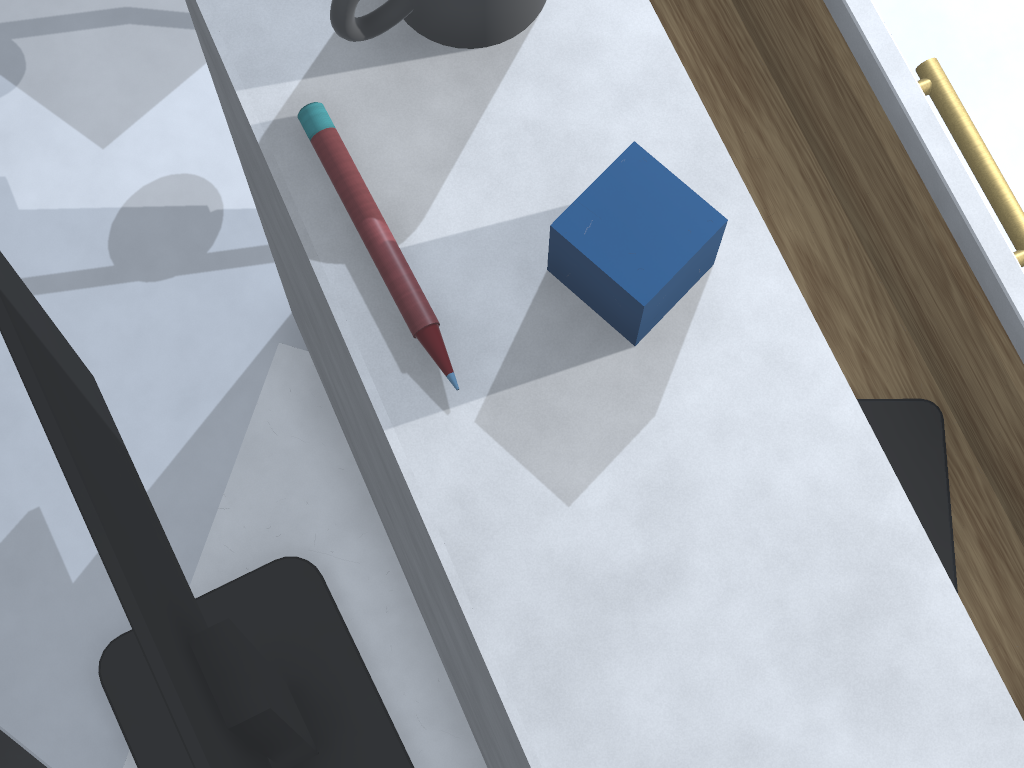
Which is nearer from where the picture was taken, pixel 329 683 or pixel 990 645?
pixel 990 645

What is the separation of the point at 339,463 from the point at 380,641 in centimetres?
13.4

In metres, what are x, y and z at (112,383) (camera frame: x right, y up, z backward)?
(-0.295, 0.000, -1.305)

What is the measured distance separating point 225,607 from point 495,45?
60.7 centimetres

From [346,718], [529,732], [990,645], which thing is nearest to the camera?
[529,732]

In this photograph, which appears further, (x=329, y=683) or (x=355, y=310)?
(x=329, y=683)

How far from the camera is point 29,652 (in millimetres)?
1247

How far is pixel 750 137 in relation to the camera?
866 millimetres

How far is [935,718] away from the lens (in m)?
0.676

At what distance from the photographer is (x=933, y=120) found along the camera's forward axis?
75.7 cm

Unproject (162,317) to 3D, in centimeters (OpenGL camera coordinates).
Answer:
(-26.1, 5.0, -132.0)

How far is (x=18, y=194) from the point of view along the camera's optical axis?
1.349 metres

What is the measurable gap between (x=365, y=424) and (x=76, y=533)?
490 mm

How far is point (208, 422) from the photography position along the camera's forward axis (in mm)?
1297

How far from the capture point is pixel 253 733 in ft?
3.311

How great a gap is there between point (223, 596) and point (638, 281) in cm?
65.4

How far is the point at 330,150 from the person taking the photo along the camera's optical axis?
731 millimetres
